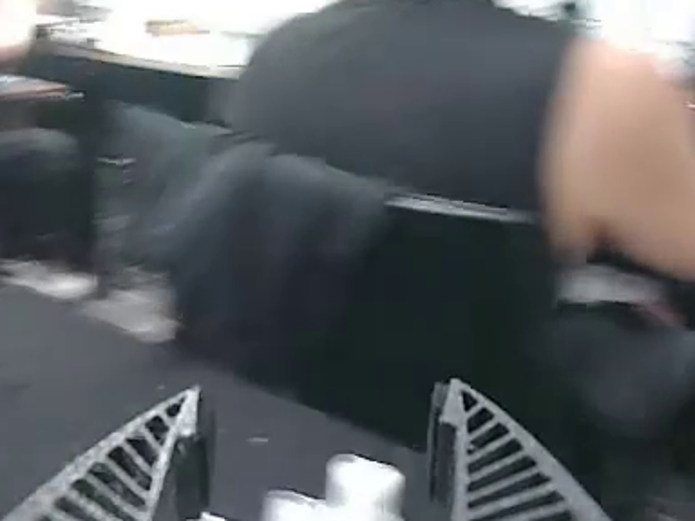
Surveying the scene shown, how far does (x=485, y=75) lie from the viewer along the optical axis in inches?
24.18

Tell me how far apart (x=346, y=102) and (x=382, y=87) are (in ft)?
0.104

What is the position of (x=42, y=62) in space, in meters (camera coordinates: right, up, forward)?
(-0.803, 0.523, 2.119)

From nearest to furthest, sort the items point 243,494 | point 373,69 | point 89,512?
1. point 89,512
2. point 243,494
3. point 373,69

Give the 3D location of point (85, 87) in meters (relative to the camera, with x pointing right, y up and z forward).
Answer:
(-0.694, 0.459, 2.140)

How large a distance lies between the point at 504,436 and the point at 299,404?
49.4 centimetres

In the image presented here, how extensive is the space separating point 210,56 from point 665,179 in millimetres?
1683

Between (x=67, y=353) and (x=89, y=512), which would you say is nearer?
(x=89, y=512)

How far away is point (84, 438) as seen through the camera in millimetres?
542

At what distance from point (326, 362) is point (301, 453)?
0.124m

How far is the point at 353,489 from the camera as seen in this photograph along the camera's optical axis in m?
0.372

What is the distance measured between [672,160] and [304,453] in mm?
328

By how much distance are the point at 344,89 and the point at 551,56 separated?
0.157m

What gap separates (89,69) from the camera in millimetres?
2118

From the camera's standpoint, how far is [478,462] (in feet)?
0.361

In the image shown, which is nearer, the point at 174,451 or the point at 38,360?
the point at 174,451

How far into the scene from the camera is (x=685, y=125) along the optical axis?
595 millimetres

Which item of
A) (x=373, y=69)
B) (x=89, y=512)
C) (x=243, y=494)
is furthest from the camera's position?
(x=373, y=69)

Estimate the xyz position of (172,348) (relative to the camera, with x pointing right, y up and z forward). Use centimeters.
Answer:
(-13.9, -7.0, 64.6)

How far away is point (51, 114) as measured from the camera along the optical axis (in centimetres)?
209.6

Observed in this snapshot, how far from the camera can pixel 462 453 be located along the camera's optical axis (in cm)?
11.2

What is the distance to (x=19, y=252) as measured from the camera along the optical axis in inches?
82.98

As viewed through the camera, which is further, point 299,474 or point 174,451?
point 299,474
